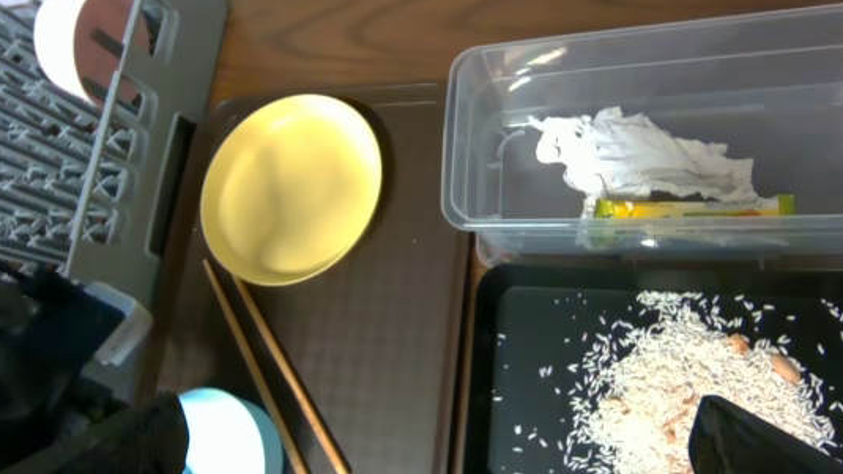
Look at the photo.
Operator: To get my fingers lined up with the shallow black tray at pixel (519, 314), which way and how far do I move sideways?
Robot: 0.065 metres to the right
Operator: In this wrist-cam shot, is the yellow plate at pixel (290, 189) right of the fingers?
Robot: Nope
